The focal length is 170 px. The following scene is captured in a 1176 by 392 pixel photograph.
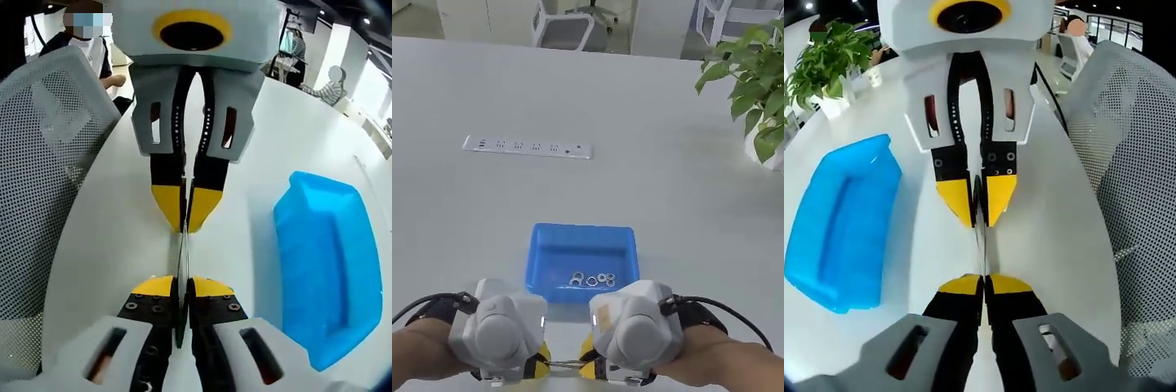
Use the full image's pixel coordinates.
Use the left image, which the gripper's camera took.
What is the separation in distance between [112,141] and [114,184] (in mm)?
79

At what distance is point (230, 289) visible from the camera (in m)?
0.088

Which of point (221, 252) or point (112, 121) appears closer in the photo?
point (221, 252)

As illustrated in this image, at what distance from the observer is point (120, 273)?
11.9cm

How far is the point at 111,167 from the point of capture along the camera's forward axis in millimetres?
180

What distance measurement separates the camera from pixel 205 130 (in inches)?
4.10

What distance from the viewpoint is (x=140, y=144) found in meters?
0.106

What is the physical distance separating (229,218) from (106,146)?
6.98 inches

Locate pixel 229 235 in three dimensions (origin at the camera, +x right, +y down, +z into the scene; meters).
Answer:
(0.031, 0.035, 0.152)

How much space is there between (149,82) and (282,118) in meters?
0.333

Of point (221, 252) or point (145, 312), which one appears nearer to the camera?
point (145, 312)

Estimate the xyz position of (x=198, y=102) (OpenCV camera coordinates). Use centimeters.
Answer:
(0.8, -17.8, 29.5)

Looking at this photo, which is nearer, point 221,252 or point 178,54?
point 178,54

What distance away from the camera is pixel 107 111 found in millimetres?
223

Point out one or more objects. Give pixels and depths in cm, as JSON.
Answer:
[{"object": "container", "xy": [325, 261], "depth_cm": 14.3}, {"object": "tweezers", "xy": [183, 245], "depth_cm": 14.1}]

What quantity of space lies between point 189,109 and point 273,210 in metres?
0.213

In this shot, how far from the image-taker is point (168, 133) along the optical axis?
0.103 m

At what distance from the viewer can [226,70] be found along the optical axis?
0.081 m
